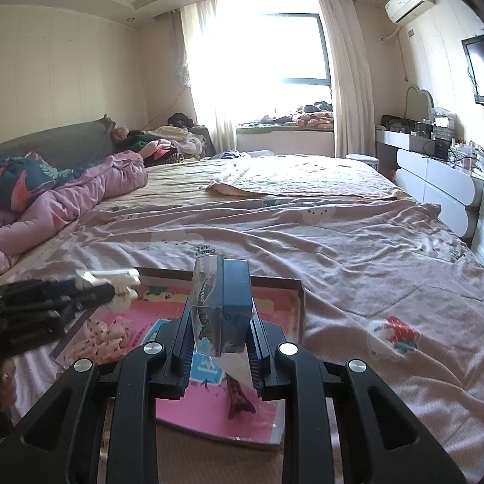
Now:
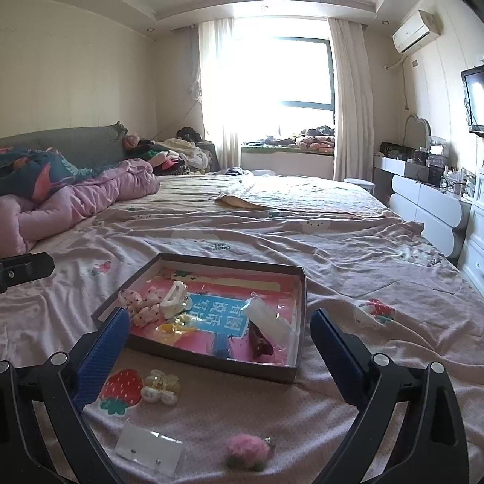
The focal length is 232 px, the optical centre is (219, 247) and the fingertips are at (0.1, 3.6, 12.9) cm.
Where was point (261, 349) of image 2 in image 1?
[240, 407]
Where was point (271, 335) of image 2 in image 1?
[254, 389]
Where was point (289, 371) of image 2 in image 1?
[271, 446]
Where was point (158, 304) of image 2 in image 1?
[122, 337]
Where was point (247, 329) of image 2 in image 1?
[225, 375]
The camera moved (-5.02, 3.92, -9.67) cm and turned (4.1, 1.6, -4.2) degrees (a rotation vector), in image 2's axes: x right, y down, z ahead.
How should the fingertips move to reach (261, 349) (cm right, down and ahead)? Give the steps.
Match in image 1: (240, 407)
Lens distortion: too large to triangulate
Estimated depth ≈ 26.7 cm
Right of the camera ≈ 5.3 cm
Down from the camera ≈ 12.8 cm
Offset = (right, down, depth) - fingertips = (5.3, 12.8, 26.7) - (0.1, 3.6, 12.9) = (5.2, 9.2, 13.8) cm
Would the fingertips close on that exact spot? no
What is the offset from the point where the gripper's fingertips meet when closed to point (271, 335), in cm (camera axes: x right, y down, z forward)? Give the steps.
Match in image 1: (254, 389)
Lens distortion: too large to triangulate
Estimated depth ≈ 28.4 cm
Right of the camera ≈ 6.9 cm
Down from the camera ≈ 11.6 cm
Offset = (right, down, depth) - fingertips = (6.9, 11.6, 28.4) - (0.1, 3.6, 12.9) = (6.8, 8.0, 15.5) cm
Would the fingertips close on that exact spot? no
